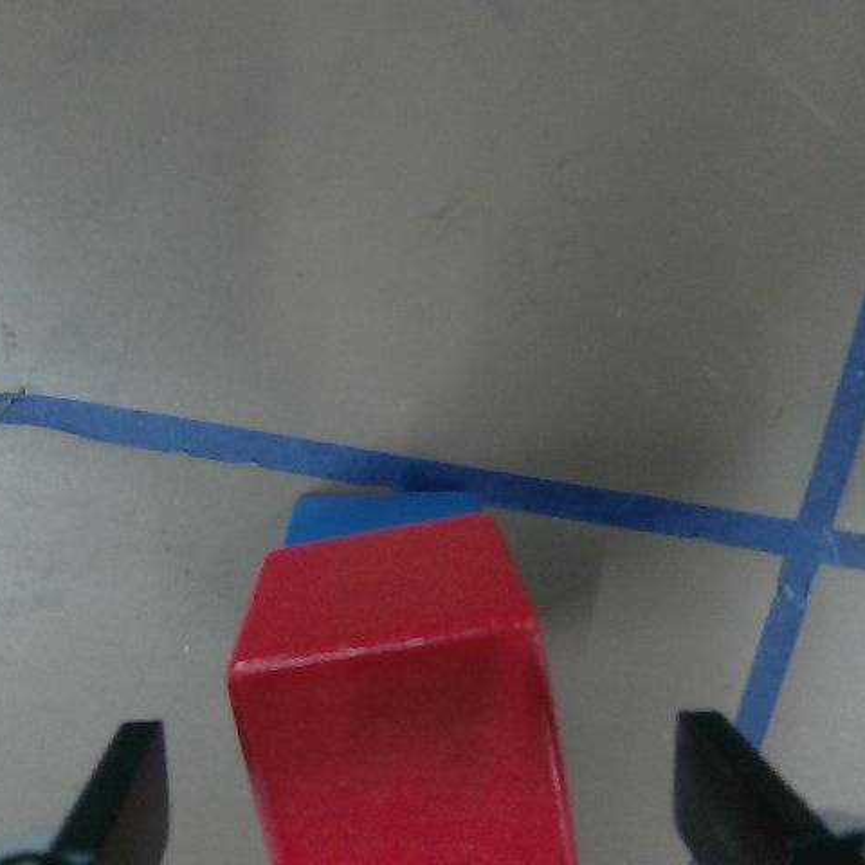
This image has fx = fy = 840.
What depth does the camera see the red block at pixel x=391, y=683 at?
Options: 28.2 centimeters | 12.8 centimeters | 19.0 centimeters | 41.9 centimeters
12.8 centimeters
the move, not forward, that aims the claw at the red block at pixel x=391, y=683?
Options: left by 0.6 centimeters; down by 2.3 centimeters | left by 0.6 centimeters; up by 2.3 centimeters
left by 0.6 centimeters; up by 2.3 centimeters
